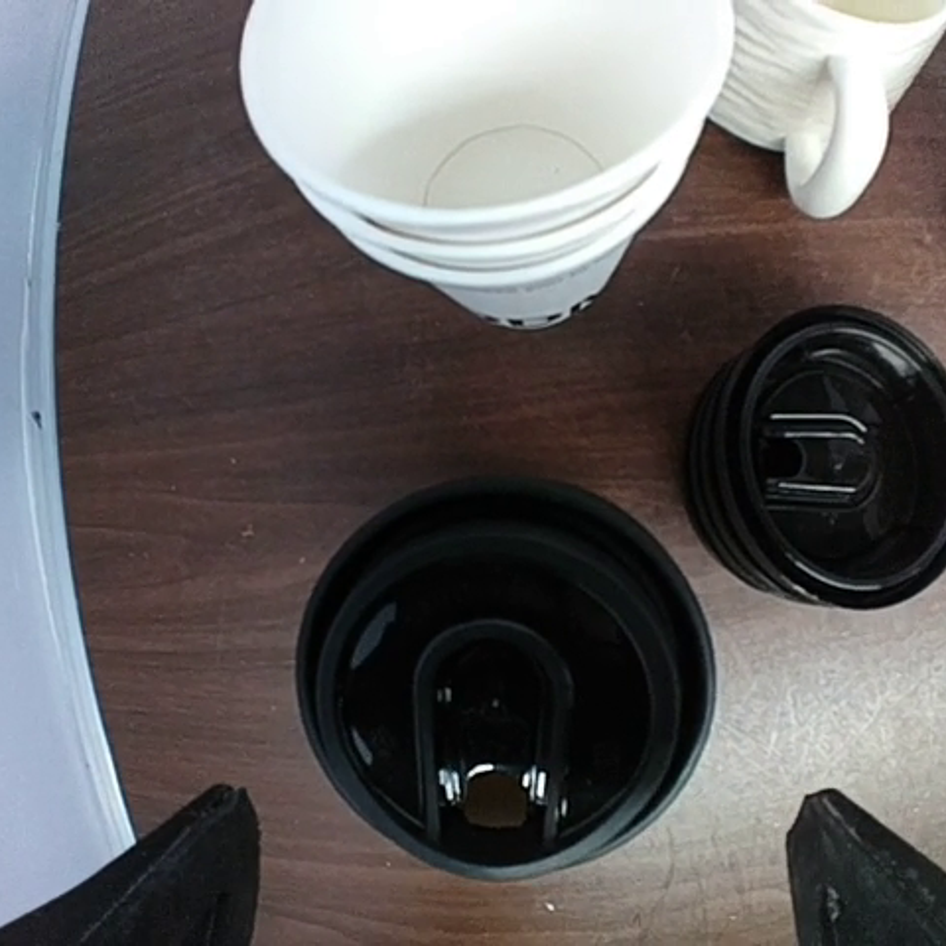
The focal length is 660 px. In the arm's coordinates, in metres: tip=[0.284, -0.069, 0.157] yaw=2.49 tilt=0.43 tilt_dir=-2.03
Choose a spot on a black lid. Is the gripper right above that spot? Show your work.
Black lid: pixel (507, 671)
Where the gripper would land: (537, 766)
Gap right in the picture ≈ -0.005 m
Gap up in the picture ≈ 0.019 m
Picture right, in the arm's axes = (cos(yaw), sin(yaw)) = (cos(2.49), sin(2.49)) = (-0.795, 0.606)
Picture up, in the arm's axes = (-sin(yaw), cos(yaw)) = (-0.606, -0.795)
Move = gap right · picture right + gap up · picture up = -0.005 · (-0.795, 0.606) + 0.019 · (-0.606, -0.795) = (-0.008, -0.018) m
New position = tip + move = (0.284, -0.069) + (-0.008, -0.018) = (0.276, -0.087) m
Distance to move = √((-0.008)² + (-0.018)²) = 0.01970 m
Lined up (within 0.02 m)? 0.01970 < 0.02, so yes
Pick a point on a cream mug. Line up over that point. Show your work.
Cream mug: pixel (822, 69)
Where the gripper would land: (537, 766)
Gap right in the picture ≈ 0.088 m
Gap up in the picture ≈ 0.185 m
Picture right, in the arm's axes = (cos(yaw), sin(yaw)) = (cos(2.49), sin(2.49)) = (-0.795, 0.606)
Picture up, in the arm's axes = (-sin(yaw), cos(yaw)) = (-0.606, -0.795)
Move = gap right · picture right + gap up · picture up = 0.088 · (-0.795, 0.606) + 0.185 · (-0.606, -0.795) = (-0.182, -0.094) m
New position = tip + move = (0.284, -0.069) + (-0.182, -0.094) = (0.102, -0.163) m
Distance to move = √((-0.182)² + (-0.094)²) = 0.205 m
Lined up to begin with (within 0.02 m)? 0.205 ≥ 0.02, so no
